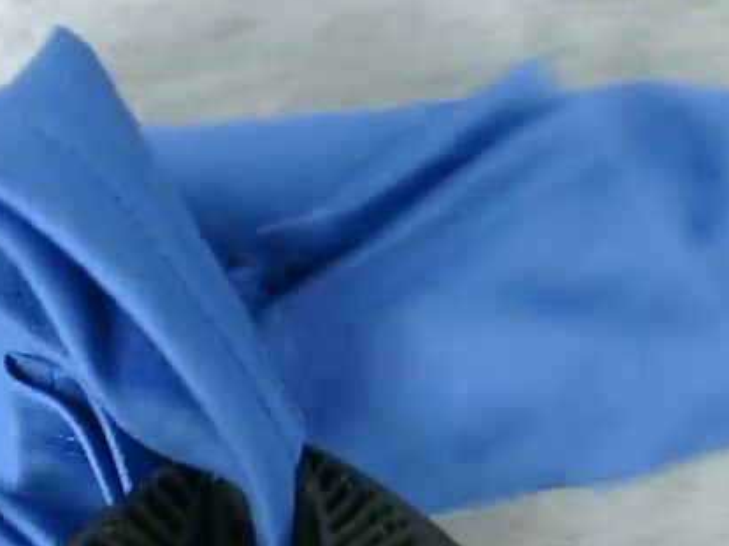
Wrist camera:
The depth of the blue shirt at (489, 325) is 187 mm.
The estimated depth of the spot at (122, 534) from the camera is 98 mm.
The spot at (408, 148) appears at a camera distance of 184 mm.
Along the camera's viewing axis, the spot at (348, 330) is 181 mm out.
